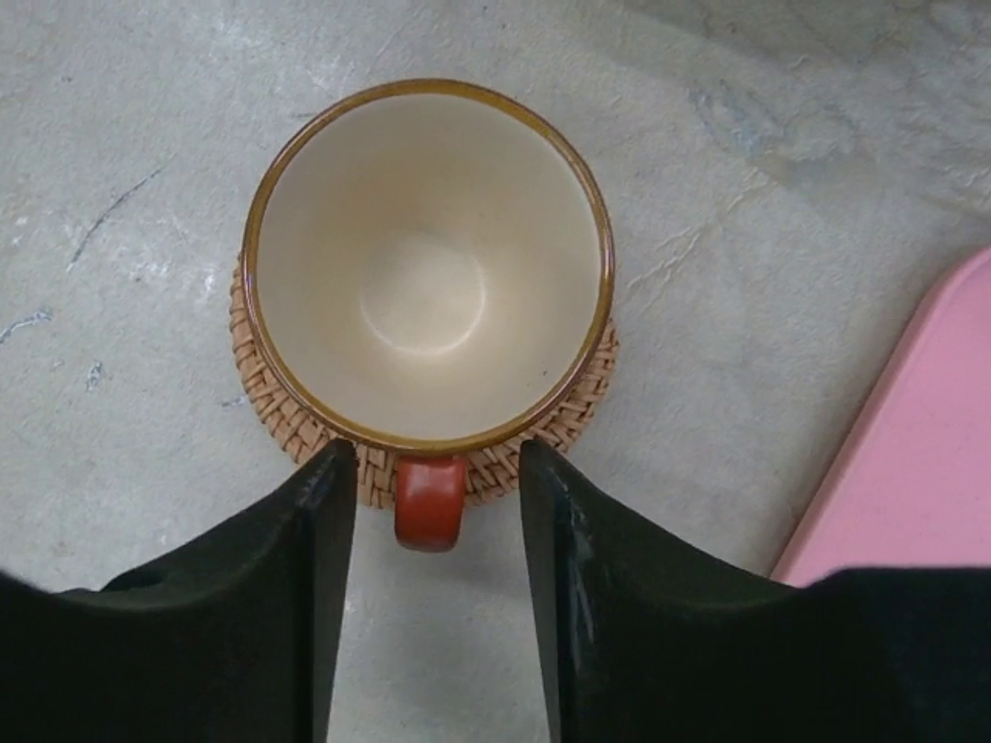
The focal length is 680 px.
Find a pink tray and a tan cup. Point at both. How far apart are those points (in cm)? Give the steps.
Pink tray: pixel (954, 488), depth: about 18.0 cm
Tan cup: pixel (462, 301), depth: about 16.5 cm
Offset in the image plane: about 14.3 cm
Depth offset = 18.0 - 16.5 = 1.5 cm
Straight-line distance = sqrt(offset in the image plane^2 + depth offset^2) = sqrt(14.3^2 + 1.5^2) = 14.4 cm
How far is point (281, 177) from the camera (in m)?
0.113
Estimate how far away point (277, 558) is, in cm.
8.3
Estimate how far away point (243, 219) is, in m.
0.175
